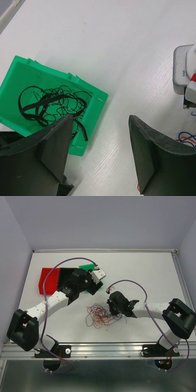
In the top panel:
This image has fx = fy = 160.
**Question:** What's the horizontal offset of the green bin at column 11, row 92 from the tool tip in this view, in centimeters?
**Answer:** 17.1 to the left

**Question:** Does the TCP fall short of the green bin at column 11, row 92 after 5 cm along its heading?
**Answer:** Yep

